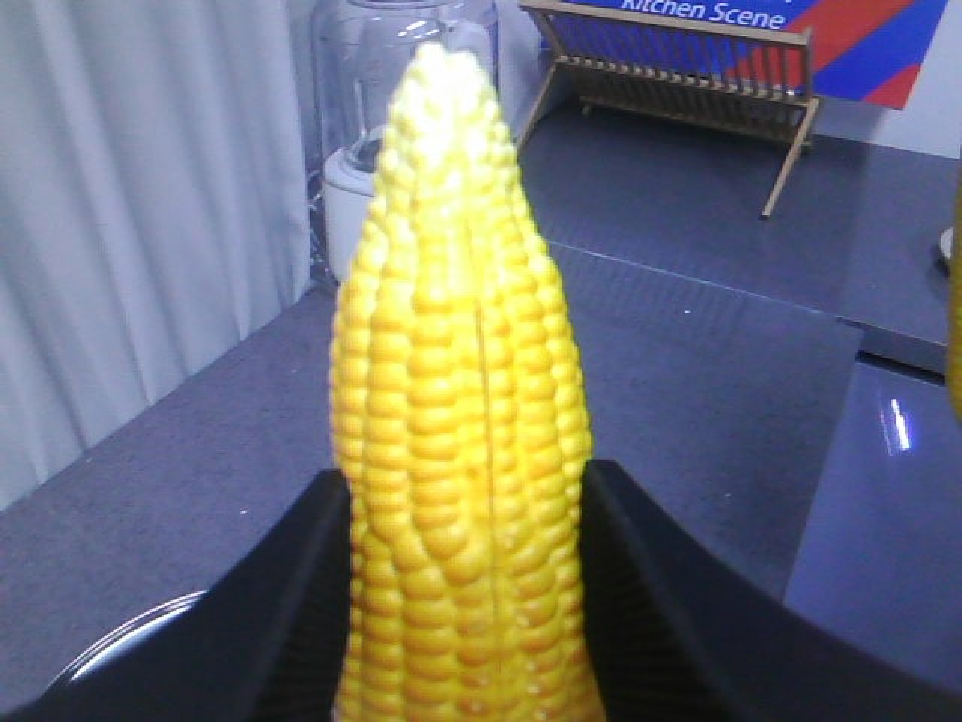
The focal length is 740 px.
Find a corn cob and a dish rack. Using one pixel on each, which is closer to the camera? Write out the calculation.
Corn cob: at (459, 346), depth ≈ 10.6 cm
Dish rack: at (684, 77), depth ≈ 123.1 cm
Depths: 10.6 < 123.1
Closer: corn cob
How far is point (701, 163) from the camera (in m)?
1.236
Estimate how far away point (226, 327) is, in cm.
80.9
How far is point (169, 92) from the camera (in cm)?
65.7
